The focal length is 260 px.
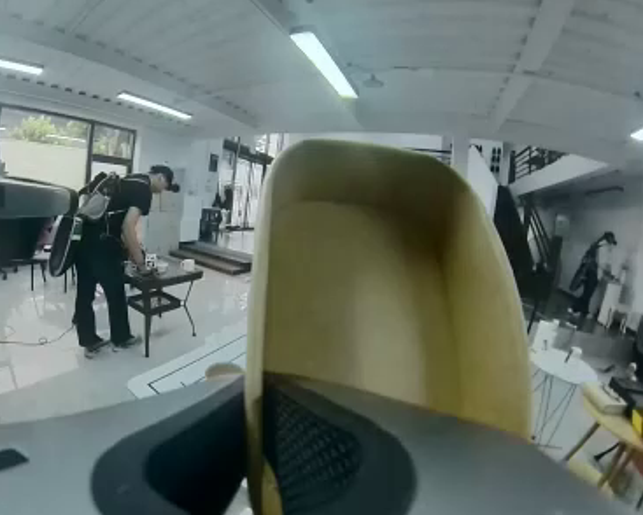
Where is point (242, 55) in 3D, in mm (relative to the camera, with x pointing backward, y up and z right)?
(-2237, 2125, -729)

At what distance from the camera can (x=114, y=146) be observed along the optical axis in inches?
150.95

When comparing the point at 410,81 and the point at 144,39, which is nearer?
the point at 144,39

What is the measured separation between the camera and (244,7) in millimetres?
1512

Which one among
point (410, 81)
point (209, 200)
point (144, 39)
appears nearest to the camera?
point (144, 39)

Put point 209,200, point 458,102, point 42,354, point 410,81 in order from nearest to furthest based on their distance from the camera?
point 42,354, point 410,81, point 458,102, point 209,200

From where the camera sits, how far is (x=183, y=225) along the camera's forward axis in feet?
16.844

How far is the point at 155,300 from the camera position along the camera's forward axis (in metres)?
2.140

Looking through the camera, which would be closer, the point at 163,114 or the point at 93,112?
the point at 93,112

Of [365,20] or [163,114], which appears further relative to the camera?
[163,114]

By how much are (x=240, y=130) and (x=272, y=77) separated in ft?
6.447

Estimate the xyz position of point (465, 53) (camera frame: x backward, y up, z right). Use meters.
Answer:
(-1.935, 1.759, 1.376)

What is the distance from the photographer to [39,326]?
1546mm

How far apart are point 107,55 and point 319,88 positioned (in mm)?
2526

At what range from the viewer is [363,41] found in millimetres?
1989

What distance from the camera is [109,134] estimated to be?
3662 millimetres

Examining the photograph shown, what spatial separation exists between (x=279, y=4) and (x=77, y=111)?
4228mm

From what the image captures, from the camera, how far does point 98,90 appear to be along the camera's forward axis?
271.4 cm

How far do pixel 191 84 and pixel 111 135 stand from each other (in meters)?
2.393

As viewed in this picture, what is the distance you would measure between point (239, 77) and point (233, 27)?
3.464 feet

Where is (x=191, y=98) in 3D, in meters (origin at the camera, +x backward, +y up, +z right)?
(-2.945, 2.191, -1.686)

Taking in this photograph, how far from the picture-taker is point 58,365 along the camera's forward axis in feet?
4.229

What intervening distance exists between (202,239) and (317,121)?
360.9 cm
